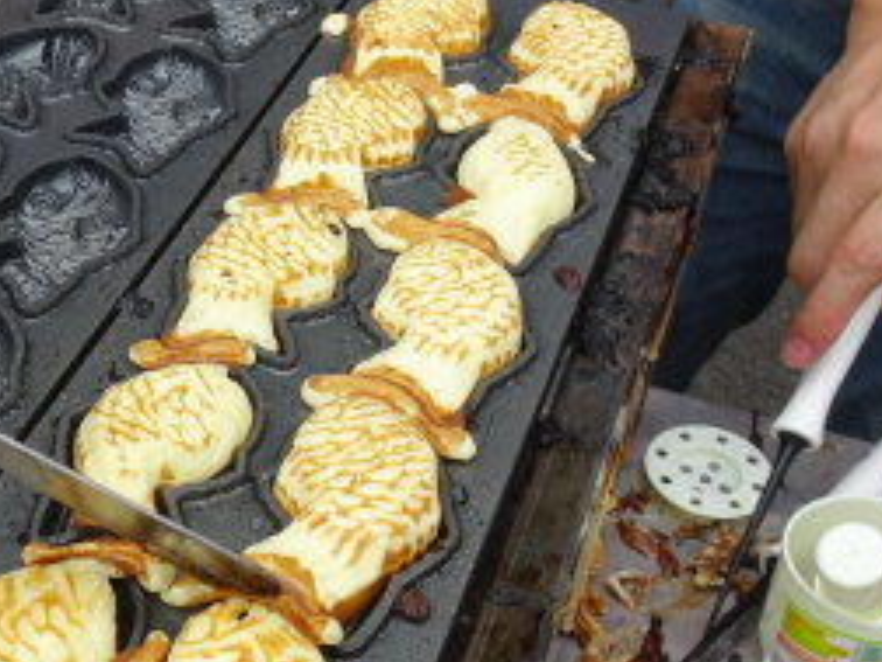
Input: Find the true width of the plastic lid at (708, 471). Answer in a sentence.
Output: I'd estimate 45 millimeters.
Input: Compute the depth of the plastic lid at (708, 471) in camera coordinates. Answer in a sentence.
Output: It's 689 millimeters away.
